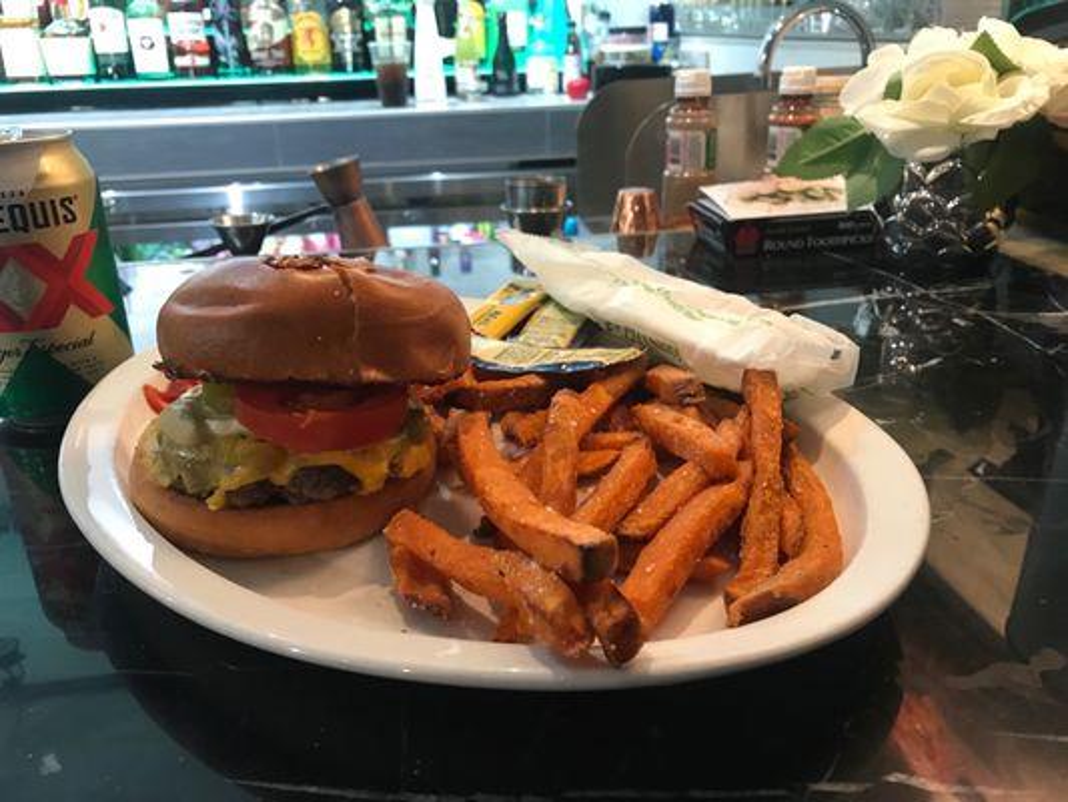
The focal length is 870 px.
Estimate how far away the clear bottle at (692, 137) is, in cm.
68.7
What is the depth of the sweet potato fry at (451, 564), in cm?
24.4
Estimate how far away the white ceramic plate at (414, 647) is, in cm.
25.5
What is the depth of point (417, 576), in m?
0.252
